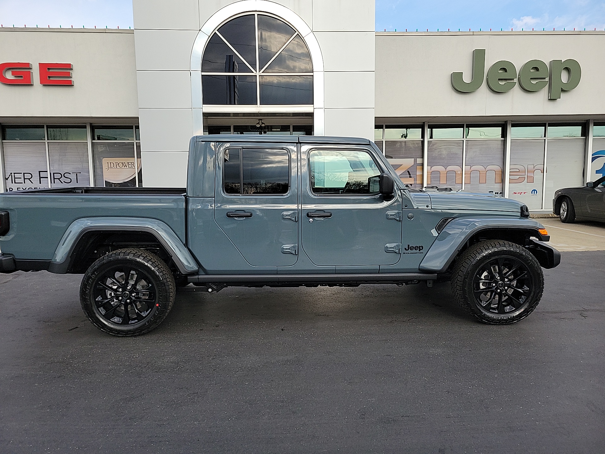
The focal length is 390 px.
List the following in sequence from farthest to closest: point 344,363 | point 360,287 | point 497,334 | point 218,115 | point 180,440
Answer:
1. point 218,115
2. point 360,287
3. point 497,334
4. point 344,363
5. point 180,440

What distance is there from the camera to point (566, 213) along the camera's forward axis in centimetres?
1225

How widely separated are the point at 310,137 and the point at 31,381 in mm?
3342

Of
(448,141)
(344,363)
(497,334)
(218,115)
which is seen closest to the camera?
(344,363)

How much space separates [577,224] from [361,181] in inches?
444

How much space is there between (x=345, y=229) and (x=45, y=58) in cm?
1217

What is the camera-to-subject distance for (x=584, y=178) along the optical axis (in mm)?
14852

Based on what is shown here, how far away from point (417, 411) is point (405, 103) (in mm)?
11760

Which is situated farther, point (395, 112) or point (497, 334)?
point (395, 112)

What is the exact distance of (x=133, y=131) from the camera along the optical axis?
13758 mm

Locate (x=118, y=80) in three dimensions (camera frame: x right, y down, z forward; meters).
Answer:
(-5.60, -4.45, 11.77)

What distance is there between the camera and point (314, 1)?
408 inches

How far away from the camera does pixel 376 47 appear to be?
12641mm

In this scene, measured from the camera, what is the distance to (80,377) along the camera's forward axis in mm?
3156

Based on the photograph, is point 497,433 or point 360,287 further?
point 360,287

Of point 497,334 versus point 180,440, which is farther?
point 497,334

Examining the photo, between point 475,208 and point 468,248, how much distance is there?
1.47ft

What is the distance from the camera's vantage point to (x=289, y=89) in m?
10.7

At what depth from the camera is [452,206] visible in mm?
4148

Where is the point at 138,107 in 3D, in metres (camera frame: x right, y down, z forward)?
(-4.45, -3.26, 10.53)

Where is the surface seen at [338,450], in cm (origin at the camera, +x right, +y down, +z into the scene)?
(22, 134, 231)

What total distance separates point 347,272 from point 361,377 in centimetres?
124

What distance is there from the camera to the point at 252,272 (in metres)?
4.08
